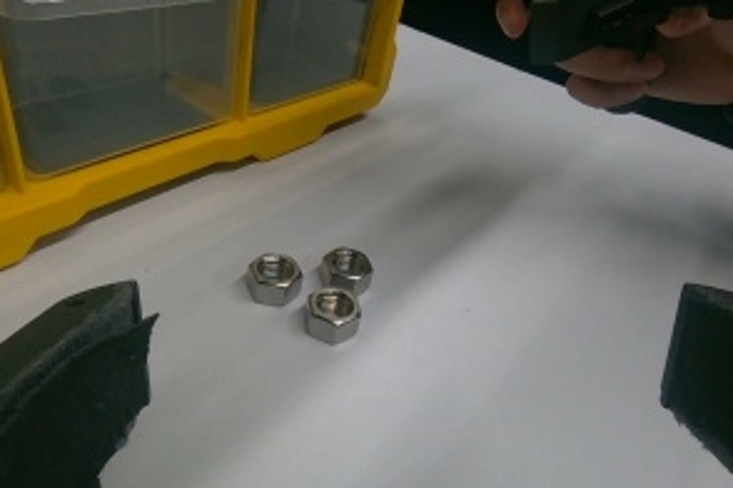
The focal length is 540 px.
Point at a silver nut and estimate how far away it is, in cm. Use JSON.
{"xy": [347, 272], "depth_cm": 24.7}
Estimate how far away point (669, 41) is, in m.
0.269
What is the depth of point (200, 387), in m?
0.192
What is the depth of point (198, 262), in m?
0.241
